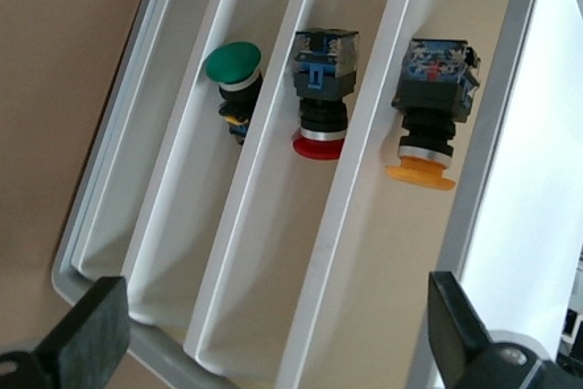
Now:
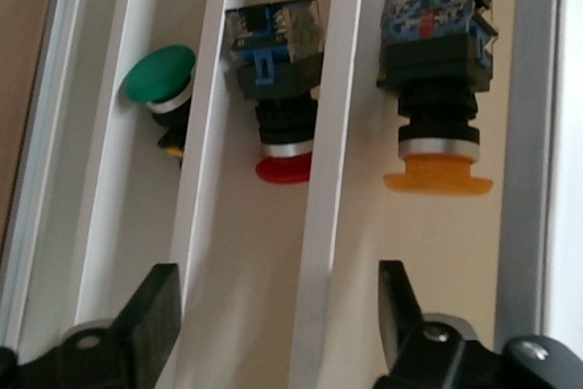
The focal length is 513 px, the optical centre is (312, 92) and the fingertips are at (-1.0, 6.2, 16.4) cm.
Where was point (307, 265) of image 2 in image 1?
[327, 216]
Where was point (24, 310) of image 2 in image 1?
[97, 216]
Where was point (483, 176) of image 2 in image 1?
[449, 178]
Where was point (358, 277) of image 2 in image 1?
[357, 228]
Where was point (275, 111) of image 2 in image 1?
[316, 107]
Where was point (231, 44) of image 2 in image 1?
[295, 55]
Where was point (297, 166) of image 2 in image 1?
[323, 148]
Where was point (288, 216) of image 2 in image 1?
[311, 180]
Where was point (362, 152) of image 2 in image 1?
[373, 147]
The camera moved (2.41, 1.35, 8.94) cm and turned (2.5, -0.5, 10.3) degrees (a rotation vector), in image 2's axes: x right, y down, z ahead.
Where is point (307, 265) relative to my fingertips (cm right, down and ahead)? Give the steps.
In image 1: (327, 216)
Lens distortion: small
Without the rotation = (327, 216) rotated by (-2.5, 0.5, -10.3) degrees = (356, 235)
Shift in x = 356 - 307 = 49 px
Pixels from centre = 356 - 312 = 44 px
Depth = (focal length · move right - pixels from centre · move ahead) / shift = (513 · 2.41 - 44 · 8.94) / 49 = (1236.33 - 393.36) / 49 = 842.97 / 49 = 17.2 cm
Right of the camera = (x - centre x) · depth / focal length = (307 - 312) · 17.2 / 513 = -0.2 cm
Down from the camera = (y - centre y) · depth / focal length = (265 - 92) · 17.2 / 513 = 5.8 cm
Offset = (right, down, depth) - fingertips = (-0.2, 5.8, 17.2) - (-1.0, 6.2, 16.4) = (0.8, -0.4, 0.8) cm
Between the fingers? maybe
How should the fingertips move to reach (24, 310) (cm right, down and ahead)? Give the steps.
In image 1: (97, 216)
Lens distortion: small
Without the rotation = (97, 216) rotated by (-2.5, 0.5, -10.3) degrees = (127, 276)
Shift in x = 127 - 24 = 103 px
Pixels from centre = 127 - 312 = -185 px
Depth = (focal length · move right - pixels from centre · move ahead) / shift = (513 · 2.41 - (-185) · 8.94) / 103 = (1236.33 - (-1653.9)) / 103 = 2890.23 / 103 = 28.1 cm
Right of the camera ≈ -16.0 cm
Down from the camera ≈ 12.1 cm
Offset = (right, down, depth) - fingertips = (-16.0, 12.1, 28.1) - (-1.0, 6.2, 16.4) = (-15.0, 5.9, 11.7) cm
Between the fingers? no
